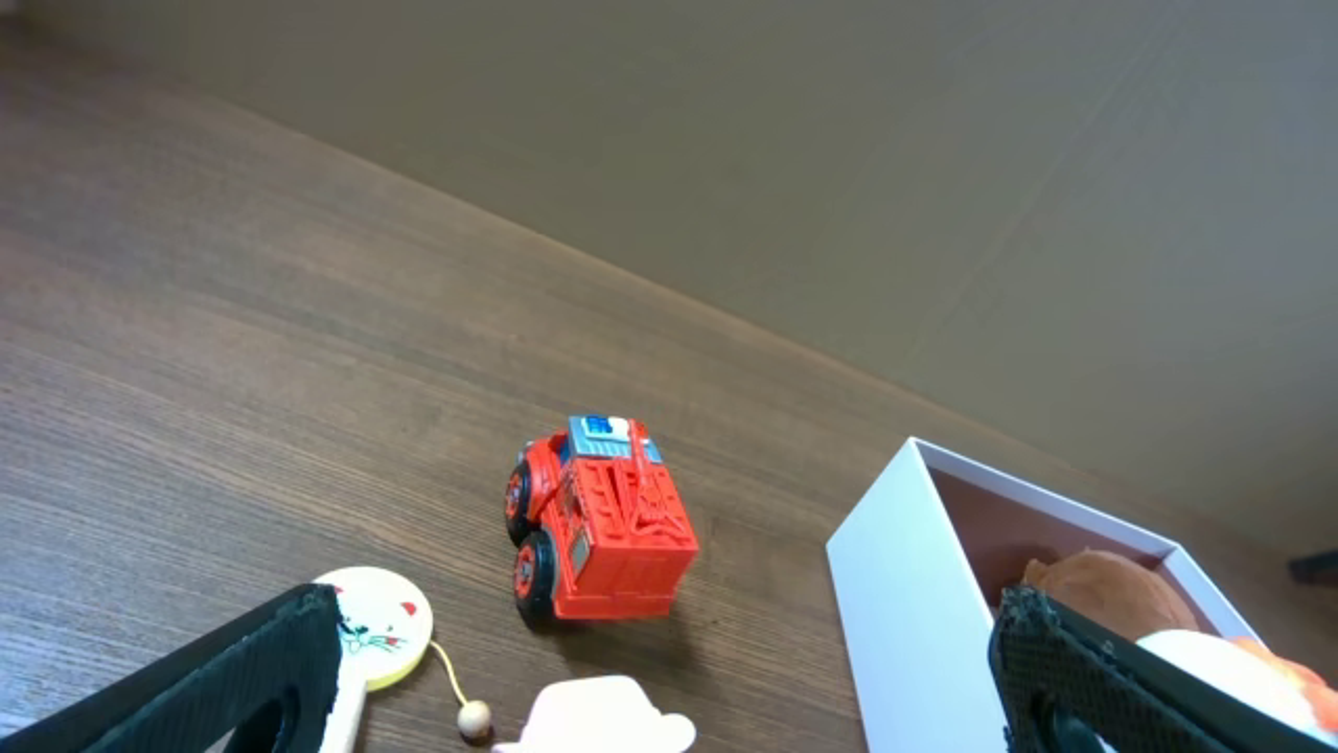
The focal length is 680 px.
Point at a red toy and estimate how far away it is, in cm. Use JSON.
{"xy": [596, 515], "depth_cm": 25.9}
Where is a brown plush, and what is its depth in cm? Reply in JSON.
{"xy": [1094, 582], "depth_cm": 35.6}
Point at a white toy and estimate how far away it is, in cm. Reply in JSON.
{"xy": [592, 714], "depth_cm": 21.9}
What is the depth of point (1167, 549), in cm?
39.2
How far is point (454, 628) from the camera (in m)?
0.271
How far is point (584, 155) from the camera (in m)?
0.574
